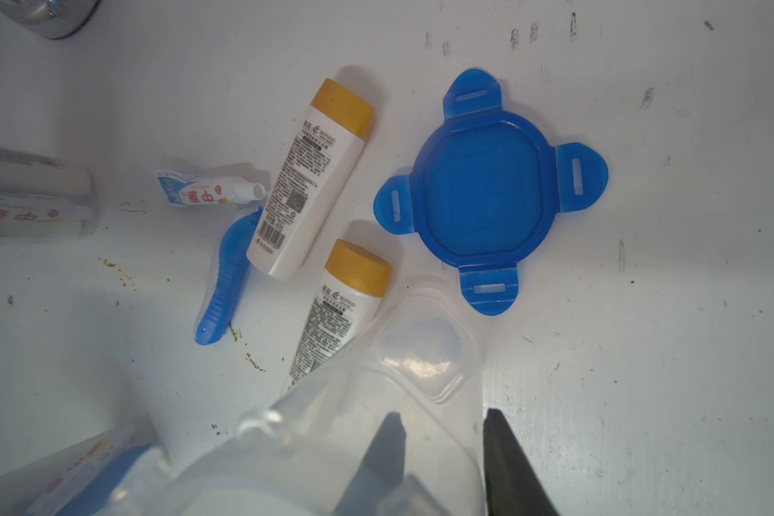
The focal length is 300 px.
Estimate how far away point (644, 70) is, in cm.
15.5
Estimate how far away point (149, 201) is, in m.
0.253
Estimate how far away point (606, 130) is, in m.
0.161
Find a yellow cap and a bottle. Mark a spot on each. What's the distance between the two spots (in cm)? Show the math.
Yellow cap: at (336, 102), depth ≈ 17.7 cm
Bottle: at (327, 145), depth ≈ 18.1 cm
Offset in the image plane ≈ 2.3 cm
Depth offset = 18.1 - 17.7 = 0.4 cm
Distance = √(offset in the image plane² + depth offset²) = √(2.3² + 0.4²) = 2.3 cm
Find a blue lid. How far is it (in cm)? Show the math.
Location: (487, 186)
Opposite edges: (426, 141), (544, 237)
Apparent size = √((544 - 426)² + (237 - 141)²) = 152 px
Physical size ≈ 8.3 cm
Distance from the camera = focal length × physical size / apparent size = 300 × 8.3 / 152 = 16.4 cm
